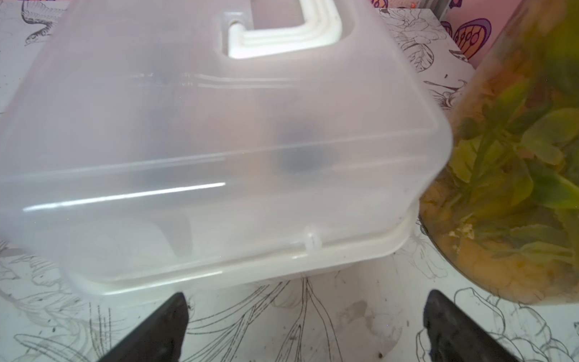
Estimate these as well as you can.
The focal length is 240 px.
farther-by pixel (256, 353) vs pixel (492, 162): 2.5 cm
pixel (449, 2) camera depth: 34.0 cm
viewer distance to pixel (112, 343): 15.5 cm
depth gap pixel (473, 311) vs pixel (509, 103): 5.7 cm
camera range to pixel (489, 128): 12.6 cm
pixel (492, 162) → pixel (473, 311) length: 10.6 cm
